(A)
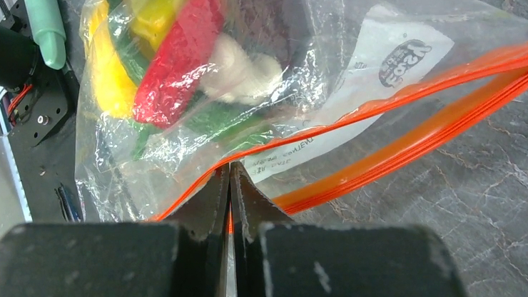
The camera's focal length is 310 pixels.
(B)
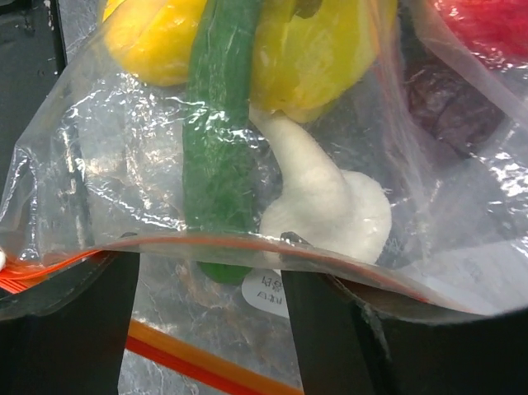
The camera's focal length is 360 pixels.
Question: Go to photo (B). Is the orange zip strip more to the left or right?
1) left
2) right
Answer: 1)

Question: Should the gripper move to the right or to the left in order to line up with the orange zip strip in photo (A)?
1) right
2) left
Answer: 1)

